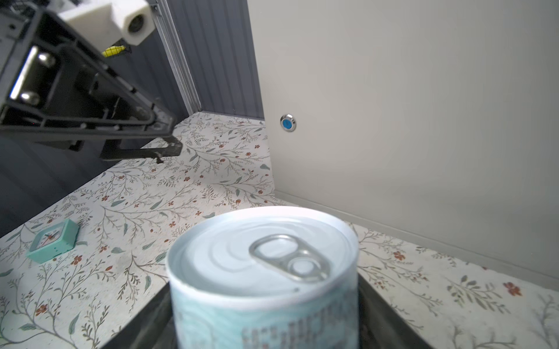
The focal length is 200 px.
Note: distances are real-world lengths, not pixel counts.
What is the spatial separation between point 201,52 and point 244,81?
0.635 ft

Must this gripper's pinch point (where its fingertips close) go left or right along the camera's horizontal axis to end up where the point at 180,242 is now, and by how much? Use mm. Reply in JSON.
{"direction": "left", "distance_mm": 35}

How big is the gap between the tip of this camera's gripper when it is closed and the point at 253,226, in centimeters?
2.6

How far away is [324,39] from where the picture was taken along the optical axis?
0.703 ft

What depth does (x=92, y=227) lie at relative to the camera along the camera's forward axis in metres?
0.43

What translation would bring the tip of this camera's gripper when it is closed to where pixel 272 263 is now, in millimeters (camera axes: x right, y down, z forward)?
(2, -19, -24)

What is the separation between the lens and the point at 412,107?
211mm

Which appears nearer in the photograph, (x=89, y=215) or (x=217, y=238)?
(x=217, y=238)

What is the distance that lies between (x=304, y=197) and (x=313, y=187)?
3.6 centimetres

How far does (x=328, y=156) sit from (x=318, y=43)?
0.14 meters

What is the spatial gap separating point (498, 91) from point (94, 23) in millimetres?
345

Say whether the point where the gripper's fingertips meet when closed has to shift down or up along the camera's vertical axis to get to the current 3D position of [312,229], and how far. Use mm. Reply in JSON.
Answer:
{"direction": "up", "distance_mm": 25}

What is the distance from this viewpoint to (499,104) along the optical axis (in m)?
0.18

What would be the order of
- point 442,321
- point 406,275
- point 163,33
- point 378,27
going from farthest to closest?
point 163,33
point 406,275
point 442,321
point 378,27

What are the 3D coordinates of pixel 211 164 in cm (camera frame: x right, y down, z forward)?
(-16.1, -1.5, 54.9)

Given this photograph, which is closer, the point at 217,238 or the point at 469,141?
the point at 217,238

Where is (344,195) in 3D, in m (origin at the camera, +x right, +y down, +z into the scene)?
(0.128, 0.041, 0.331)

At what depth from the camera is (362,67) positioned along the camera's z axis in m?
0.21

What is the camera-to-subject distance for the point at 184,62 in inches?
30.60

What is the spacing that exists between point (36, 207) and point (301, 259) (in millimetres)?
778

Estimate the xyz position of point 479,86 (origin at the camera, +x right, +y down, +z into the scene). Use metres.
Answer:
(0.191, -0.070, 0.177)

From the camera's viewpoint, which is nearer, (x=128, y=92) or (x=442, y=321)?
(x=128, y=92)

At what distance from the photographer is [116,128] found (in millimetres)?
122

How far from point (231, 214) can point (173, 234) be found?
13.67 inches

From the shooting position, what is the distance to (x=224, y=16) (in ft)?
1.97

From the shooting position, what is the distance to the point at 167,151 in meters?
0.22

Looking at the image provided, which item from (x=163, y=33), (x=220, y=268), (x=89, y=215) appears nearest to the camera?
(x=220, y=268)
